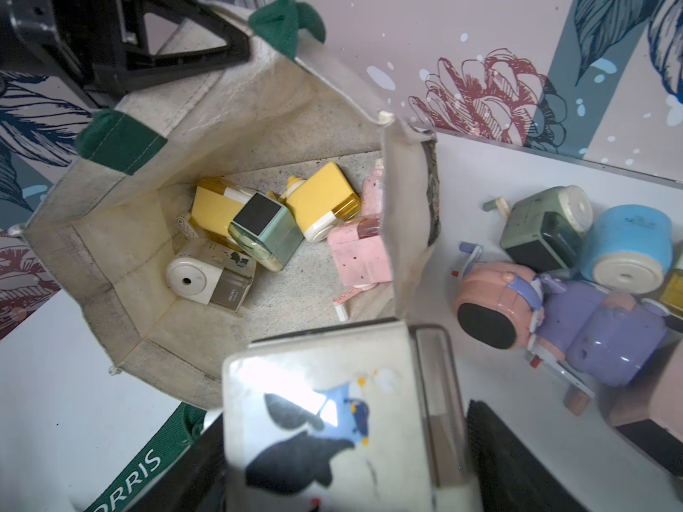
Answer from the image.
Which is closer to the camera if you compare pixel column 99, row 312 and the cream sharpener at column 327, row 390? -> the cream sharpener at column 327, row 390
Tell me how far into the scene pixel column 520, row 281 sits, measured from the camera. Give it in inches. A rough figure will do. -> 10 in
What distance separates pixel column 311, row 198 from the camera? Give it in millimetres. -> 364 mm
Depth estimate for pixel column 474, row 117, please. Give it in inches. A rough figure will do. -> 19 in
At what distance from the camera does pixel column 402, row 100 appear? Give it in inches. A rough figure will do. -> 22 in
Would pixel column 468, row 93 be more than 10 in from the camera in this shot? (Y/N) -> Y
